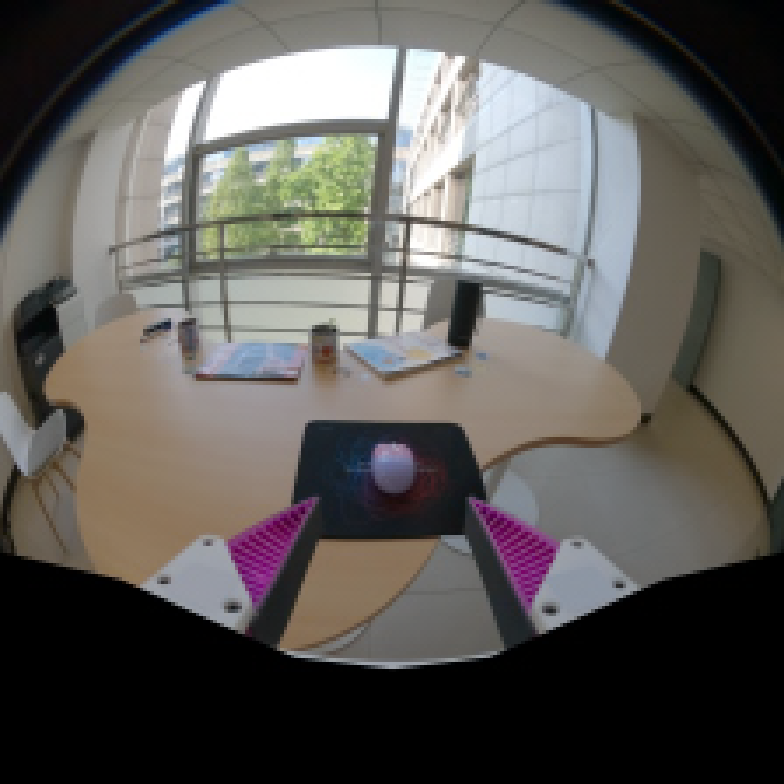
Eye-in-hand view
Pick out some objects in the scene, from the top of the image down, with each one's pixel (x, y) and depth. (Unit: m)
black cylindrical speaker: [467, 295]; 0.855 m
white chair: [439, 299]; 1.569 m
metal can: [187, 330]; 0.725 m
metal can: [323, 337]; 0.716 m
magazine: [400, 351]; 0.844 m
magazine: [232, 362]; 0.720 m
black mouse pad: [334, 453]; 0.497 m
pink computer mouse: [393, 467]; 0.425 m

